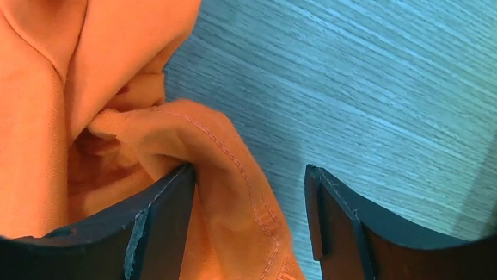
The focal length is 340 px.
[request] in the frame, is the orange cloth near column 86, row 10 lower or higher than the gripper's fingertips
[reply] In the frame, the orange cloth near column 86, row 10 appears higher than the gripper's fingertips.
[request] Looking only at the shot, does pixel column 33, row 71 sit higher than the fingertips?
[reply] Yes.
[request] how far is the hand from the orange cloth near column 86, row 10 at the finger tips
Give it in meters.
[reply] Estimated at 0.091 meters.
